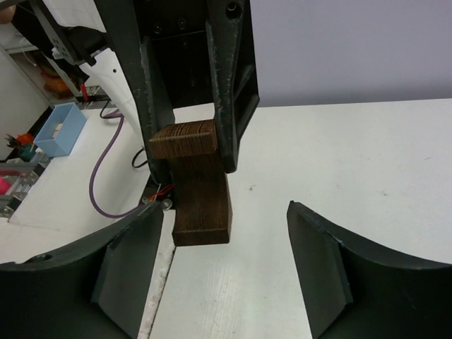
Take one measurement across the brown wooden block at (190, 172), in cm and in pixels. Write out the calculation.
Real size ≈ 6.3 cm
Edges: (180, 123), (205, 243)
Size in pixels = √((205 − 180)² + (243 − 123)²) = 123 px
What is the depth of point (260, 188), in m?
0.630
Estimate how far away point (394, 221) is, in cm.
51.9
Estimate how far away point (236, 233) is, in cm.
57.3
